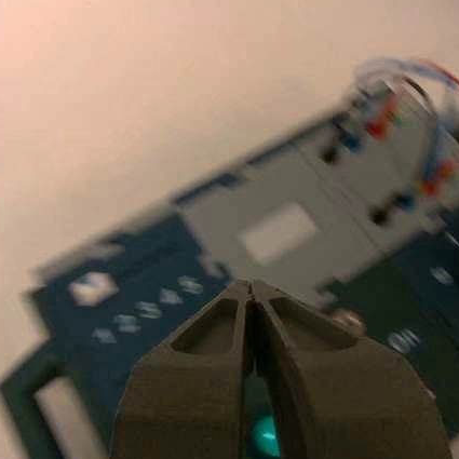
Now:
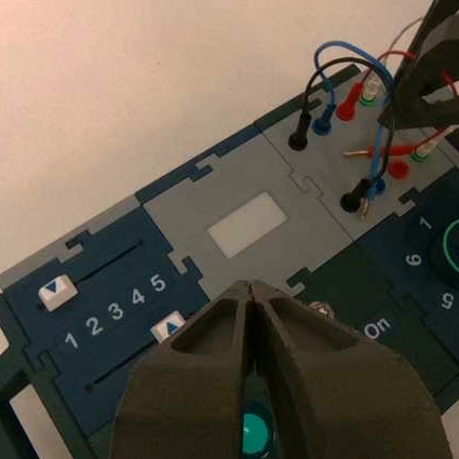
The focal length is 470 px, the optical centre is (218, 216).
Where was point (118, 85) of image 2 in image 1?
[152, 96]
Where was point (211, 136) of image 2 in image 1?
[245, 147]
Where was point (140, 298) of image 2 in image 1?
[177, 299]
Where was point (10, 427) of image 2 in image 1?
[40, 418]
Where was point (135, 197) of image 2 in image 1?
[170, 201]
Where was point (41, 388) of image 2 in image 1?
[75, 380]
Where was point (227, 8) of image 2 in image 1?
[260, 26]
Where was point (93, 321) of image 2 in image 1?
[124, 318]
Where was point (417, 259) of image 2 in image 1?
[444, 275]
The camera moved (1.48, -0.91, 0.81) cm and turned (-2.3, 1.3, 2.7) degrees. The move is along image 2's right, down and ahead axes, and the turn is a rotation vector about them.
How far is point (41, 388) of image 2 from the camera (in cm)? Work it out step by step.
Match in image 1: (75, 380)
Lens distortion: small
With the camera's turn undone = (75, 380) rotated by (2.3, -1.3, -2.7) degrees = (73, 367)
Parallax in x = 73 − 41 = 32 px
Pixels from centre = 73 − 218 = -145 px
Depth = (focal length × move right − pixels from centre × move ahead) / parallax = (470 × 1.48 − (-145) × 0.81) / 32 = (695.6 − (-117.45)) / 32 = 813.05 / 32 = 25.4 cm
